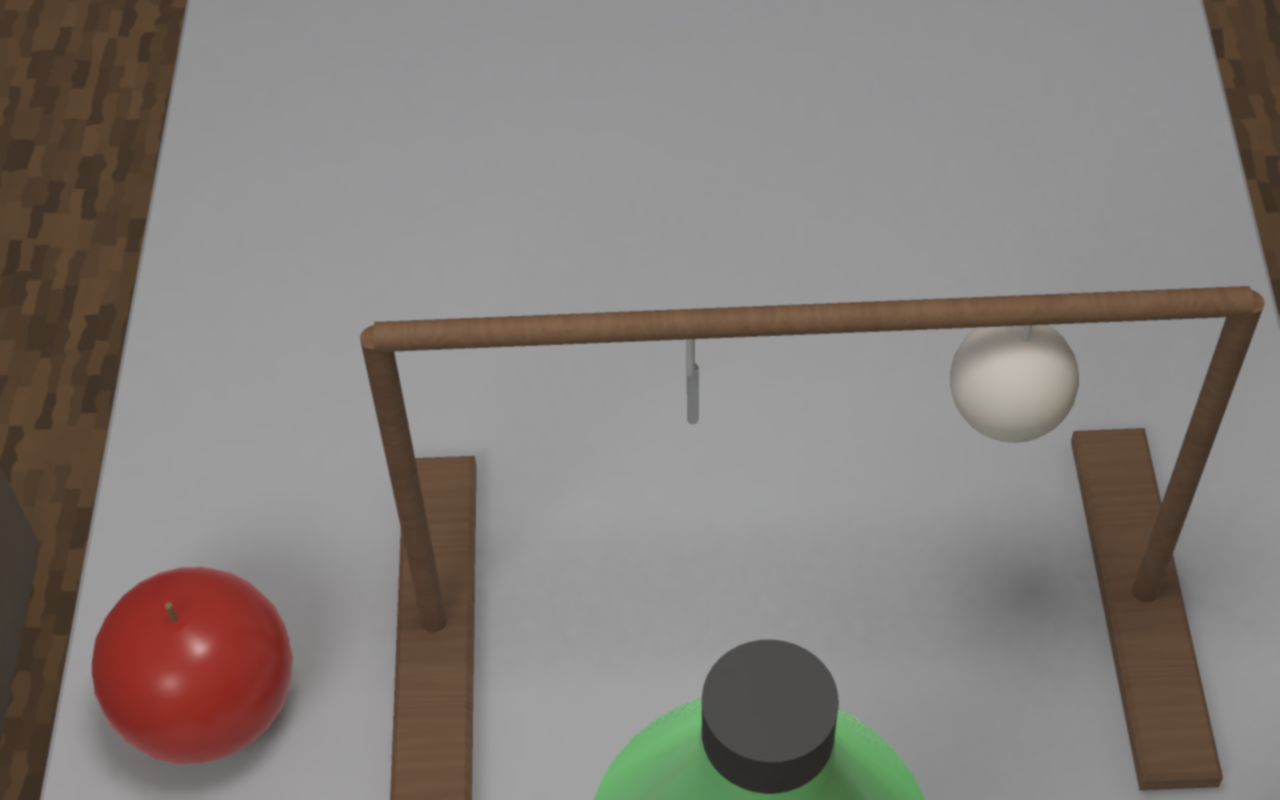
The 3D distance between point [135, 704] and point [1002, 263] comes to 42.9 cm.
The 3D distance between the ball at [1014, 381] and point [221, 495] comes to 35.7 cm.
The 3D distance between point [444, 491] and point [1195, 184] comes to 38.1 cm.
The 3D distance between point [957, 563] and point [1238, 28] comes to 125.6 cm.
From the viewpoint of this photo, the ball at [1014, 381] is 65.9 cm away.
